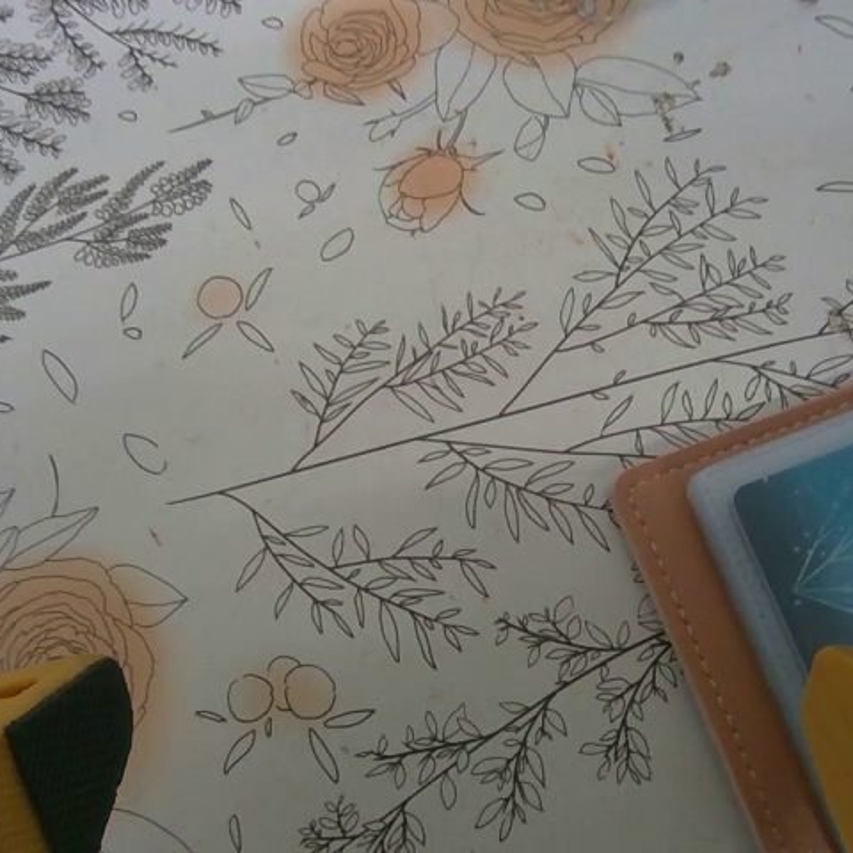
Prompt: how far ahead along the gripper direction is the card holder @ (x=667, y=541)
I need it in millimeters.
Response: roughly 34 millimeters

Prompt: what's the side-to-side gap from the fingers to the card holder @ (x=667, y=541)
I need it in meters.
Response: right 0.036 meters

